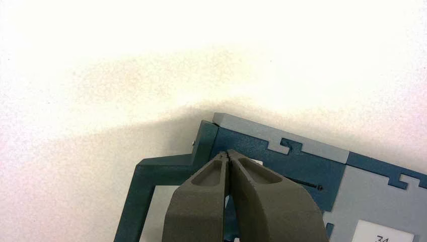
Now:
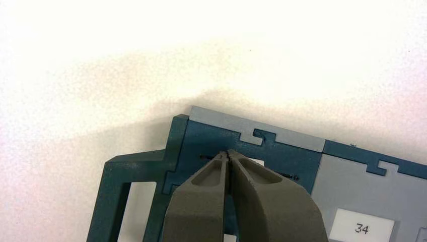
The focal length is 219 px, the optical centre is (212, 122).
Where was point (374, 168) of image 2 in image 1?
[396, 181]
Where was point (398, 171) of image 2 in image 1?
[419, 185]
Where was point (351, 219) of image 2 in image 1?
[372, 231]
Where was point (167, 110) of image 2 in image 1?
[187, 115]
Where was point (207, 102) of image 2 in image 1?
[227, 109]
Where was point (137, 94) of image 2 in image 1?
[159, 98]
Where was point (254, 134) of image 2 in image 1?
[281, 143]
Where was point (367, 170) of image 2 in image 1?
[389, 183]
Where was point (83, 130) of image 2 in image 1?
[105, 131]
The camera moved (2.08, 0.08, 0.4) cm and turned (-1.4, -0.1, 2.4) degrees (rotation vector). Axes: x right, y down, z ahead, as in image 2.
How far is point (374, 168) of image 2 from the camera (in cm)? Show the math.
Same point in image 1: (396, 181)
Lens distortion: small
Without the rotation = (396, 181) rotated by (1.4, 0.1, -2.4) degrees = (398, 168)
Disparity in x = 398 - 374 = 24 px
Pixels from centre = 398 - 212 = 186 px
Depth = (focal length · move right - pixels from centre · move ahead) / disparity = (219 · 2.08 - 186 · 0.4) / 24 = (455.52 - 74.4) / 24 = 381.12 / 24 = 15.9 cm
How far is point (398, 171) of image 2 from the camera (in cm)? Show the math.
Same point in image 1: (419, 185)
Lens distortion: small
Without the rotation = (419, 185) rotated by (1.4, 0.1, -2.4) degrees = (421, 171)
Disparity in x = 421 - 398 = 23 px
Pixels from centre = 421 - 212 = 209 px
Depth = (focal length · move right - pixels from centre · move ahead) / disparity = (219 · 2.08 - 209 · 0.4) / 23 = (455.52 - 83.6) / 23 = 371.92 / 23 = 16.2 cm
